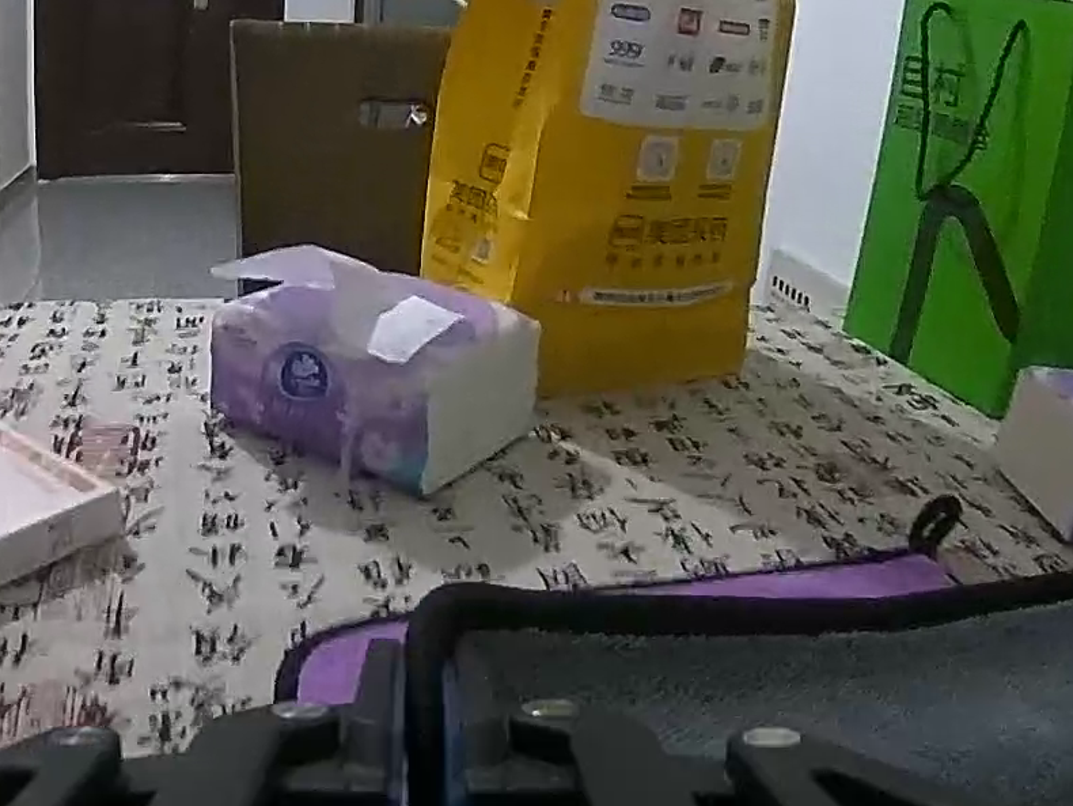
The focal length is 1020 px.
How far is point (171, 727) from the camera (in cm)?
30.2
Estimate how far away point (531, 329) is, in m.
0.491
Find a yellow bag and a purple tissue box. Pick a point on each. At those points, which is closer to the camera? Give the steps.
Yellow bag: pixel (636, 161), depth: about 49.1 cm
Purple tissue box: pixel (378, 371), depth: about 43.7 cm
Compare the depths: 43.7 < 49.1
Answer: purple tissue box
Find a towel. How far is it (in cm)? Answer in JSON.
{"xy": [907, 704], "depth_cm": 18.8}
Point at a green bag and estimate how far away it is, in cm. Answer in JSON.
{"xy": [996, 188], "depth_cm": 56.8}
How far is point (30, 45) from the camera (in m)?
4.269
